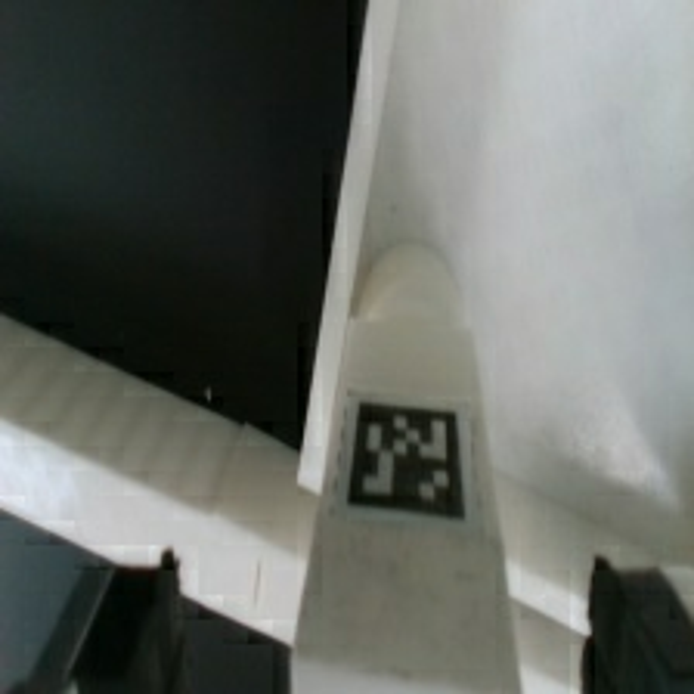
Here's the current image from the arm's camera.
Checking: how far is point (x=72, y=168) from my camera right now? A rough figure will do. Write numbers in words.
one hundred fifty-five millimetres
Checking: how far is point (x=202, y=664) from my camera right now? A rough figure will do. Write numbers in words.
two hundred two millimetres
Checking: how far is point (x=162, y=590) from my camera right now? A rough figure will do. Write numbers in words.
seventy-nine millimetres
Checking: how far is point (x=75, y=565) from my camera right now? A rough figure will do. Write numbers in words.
one hundred ninety-six millimetres
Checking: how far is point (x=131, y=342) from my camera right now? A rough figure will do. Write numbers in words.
one hundred sixty-nine millimetres
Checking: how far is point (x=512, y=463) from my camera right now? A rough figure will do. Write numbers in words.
one hundred sixty-two millimetres
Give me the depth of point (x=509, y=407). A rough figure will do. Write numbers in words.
one hundred fifty-seven millimetres
